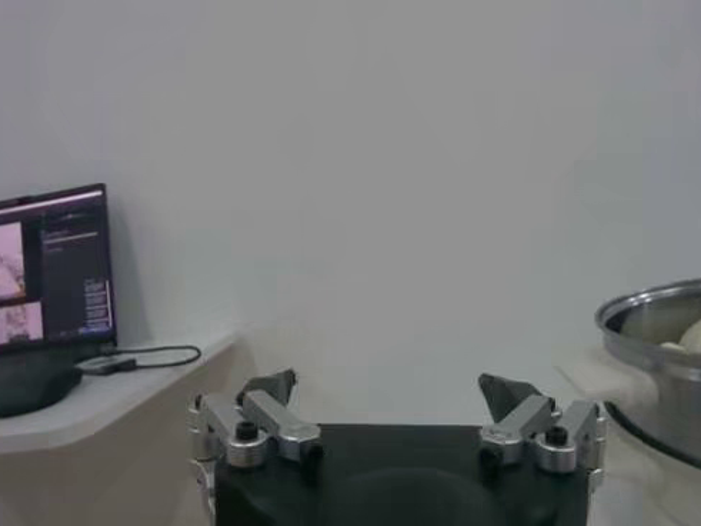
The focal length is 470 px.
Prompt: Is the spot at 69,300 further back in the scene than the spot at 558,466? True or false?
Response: true

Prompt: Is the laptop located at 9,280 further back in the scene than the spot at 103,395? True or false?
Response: true

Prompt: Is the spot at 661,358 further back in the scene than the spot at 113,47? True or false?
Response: false

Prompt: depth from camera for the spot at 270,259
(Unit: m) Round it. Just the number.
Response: 0.72

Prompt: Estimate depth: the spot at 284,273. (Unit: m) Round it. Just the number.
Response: 0.72

